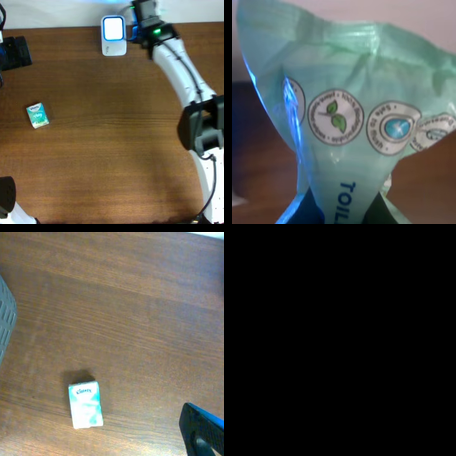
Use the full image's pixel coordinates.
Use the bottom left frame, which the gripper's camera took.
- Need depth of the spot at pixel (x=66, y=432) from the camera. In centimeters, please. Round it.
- That's 37cm.
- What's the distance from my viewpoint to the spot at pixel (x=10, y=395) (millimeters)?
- I'd estimate 358mm.
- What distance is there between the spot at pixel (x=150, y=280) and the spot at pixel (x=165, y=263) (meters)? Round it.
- Estimated: 0.05m.
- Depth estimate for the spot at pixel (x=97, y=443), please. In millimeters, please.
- I'd say 372mm.
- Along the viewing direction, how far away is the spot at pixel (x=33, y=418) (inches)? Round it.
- Around 14in.
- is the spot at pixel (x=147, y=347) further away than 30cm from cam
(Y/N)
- Y
